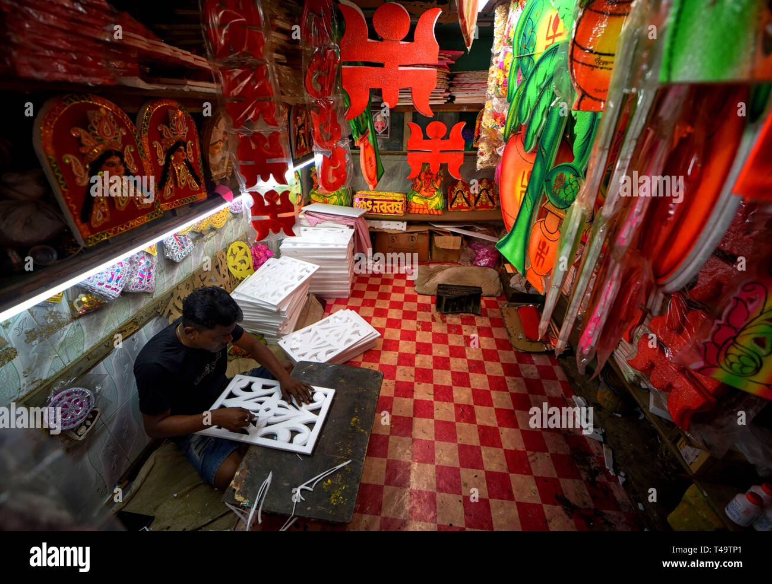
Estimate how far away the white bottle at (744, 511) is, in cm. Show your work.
Edge pixels: (757, 494), (732, 522)
Actual size ≈ 17.8 cm
Size in pixels = sqrt((757 - 732)^2 + (522 - 494)^2) = 38 px
Focal length ≈ 310 px
Distance from the camera = focal length * actual size / size in pixels = 310 * 17.8 / 38 = 145.2 cm
